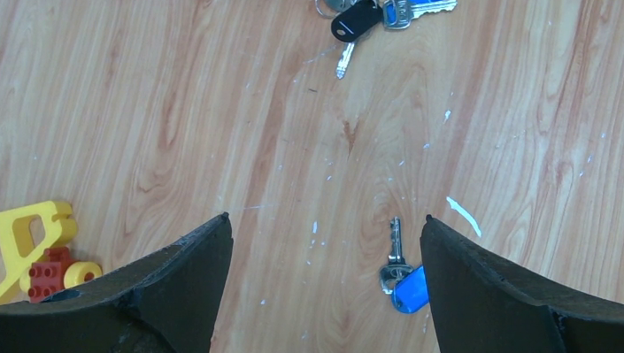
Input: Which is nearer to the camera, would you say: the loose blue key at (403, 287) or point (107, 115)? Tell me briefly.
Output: The loose blue key at (403, 287) is in front.
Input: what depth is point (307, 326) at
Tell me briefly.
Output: I'd estimate 28.0 cm.
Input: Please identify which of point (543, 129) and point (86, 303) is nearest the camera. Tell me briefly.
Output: Point (86, 303) is closer to the camera.
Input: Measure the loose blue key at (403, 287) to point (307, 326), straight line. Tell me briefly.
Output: Roughly 7.8 cm.
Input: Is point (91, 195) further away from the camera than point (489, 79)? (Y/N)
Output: Y.
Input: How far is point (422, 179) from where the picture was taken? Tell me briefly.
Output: I'd estimate 26.7 cm.
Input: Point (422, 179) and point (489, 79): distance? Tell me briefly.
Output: About 8.4 cm apart.
